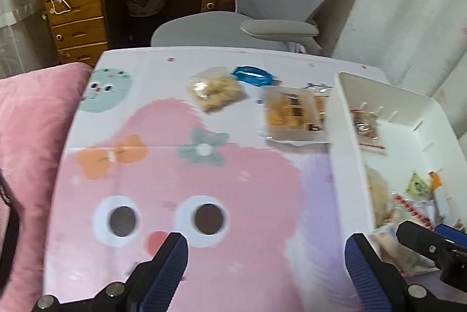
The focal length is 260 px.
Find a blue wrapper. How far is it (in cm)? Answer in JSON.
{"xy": [252, 75], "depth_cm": 44.8}
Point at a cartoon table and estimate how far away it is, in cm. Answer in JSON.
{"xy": [188, 205], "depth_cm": 32.4}
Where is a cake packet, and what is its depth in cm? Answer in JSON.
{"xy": [294, 114], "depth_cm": 37.9}
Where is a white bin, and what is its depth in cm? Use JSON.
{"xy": [350, 145], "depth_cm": 32.9}
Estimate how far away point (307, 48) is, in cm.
73.0
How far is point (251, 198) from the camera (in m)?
0.347
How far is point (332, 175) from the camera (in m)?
0.393
